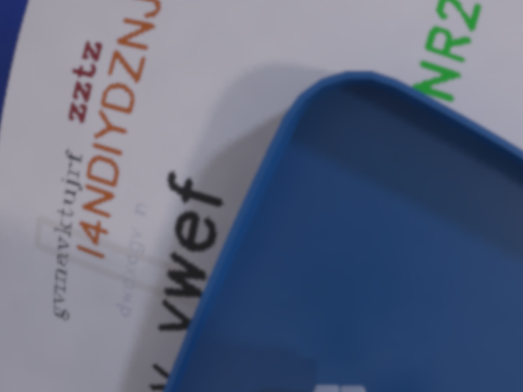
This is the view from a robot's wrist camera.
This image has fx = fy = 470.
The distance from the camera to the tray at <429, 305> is 5.9 inches.
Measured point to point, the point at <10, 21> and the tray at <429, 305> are 50.3 inches apart.
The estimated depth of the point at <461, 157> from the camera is 5.5 inches.
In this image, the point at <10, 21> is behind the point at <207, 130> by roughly 35.9 inches.
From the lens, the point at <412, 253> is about 5.8 inches away.
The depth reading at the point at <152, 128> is 6.4 inches.
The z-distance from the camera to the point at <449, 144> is 5.5 inches.
